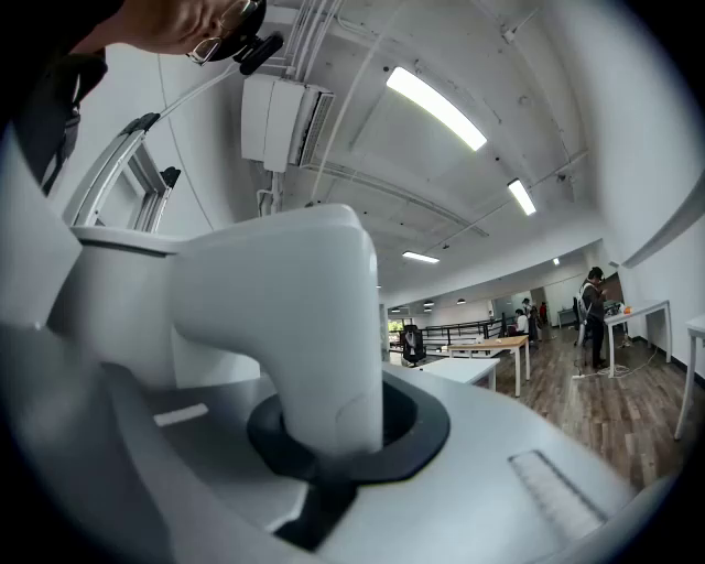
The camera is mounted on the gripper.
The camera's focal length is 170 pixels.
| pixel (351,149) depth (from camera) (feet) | 6 |
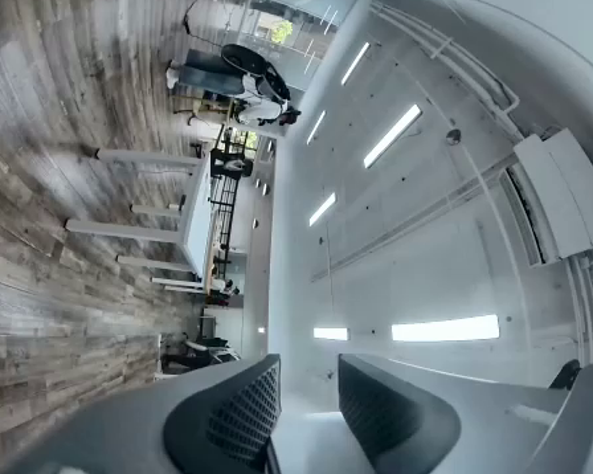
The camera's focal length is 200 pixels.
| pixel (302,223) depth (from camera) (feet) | 20 |
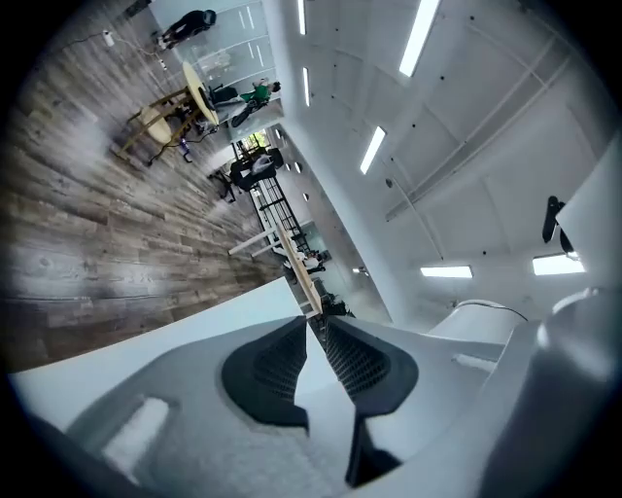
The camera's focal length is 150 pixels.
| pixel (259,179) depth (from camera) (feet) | 7 |
